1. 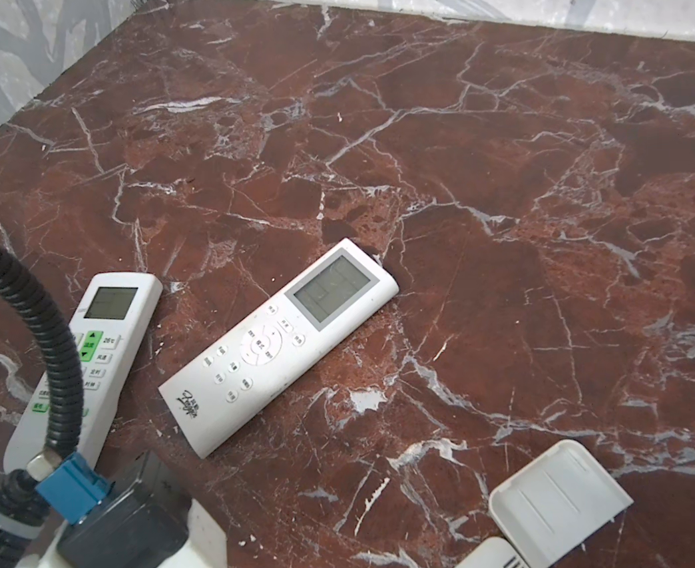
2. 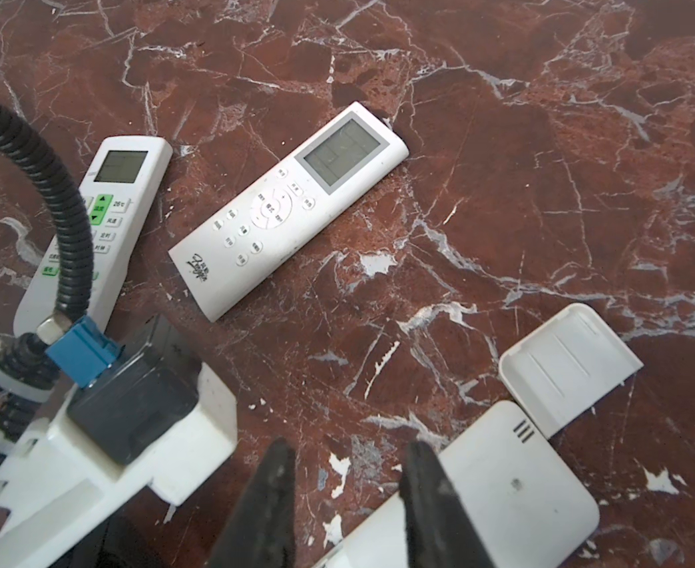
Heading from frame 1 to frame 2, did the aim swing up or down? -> Down.
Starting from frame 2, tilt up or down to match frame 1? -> Up.
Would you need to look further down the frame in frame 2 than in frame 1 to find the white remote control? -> No.
